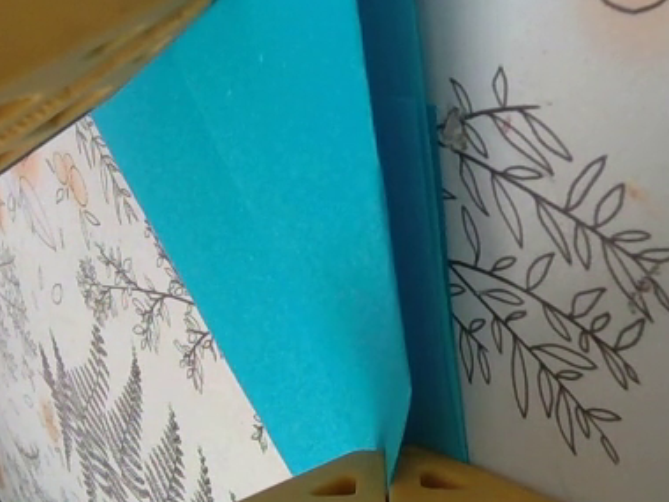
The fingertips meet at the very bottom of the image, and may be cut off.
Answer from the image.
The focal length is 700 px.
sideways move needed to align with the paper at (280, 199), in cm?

About 1.5 centimeters left, I think.

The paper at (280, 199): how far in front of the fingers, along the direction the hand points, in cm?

Approx. 1.8 centimeters.

